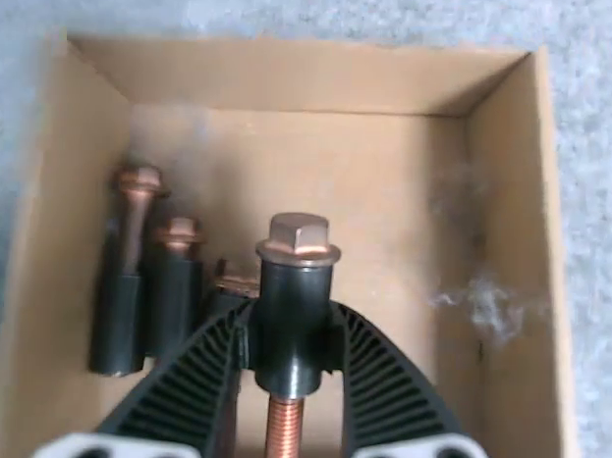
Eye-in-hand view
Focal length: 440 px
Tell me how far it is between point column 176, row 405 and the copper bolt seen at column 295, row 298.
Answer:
~0.037 m.
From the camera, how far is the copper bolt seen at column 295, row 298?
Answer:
~0.111 m.
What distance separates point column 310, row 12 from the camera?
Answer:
~0.200 m.
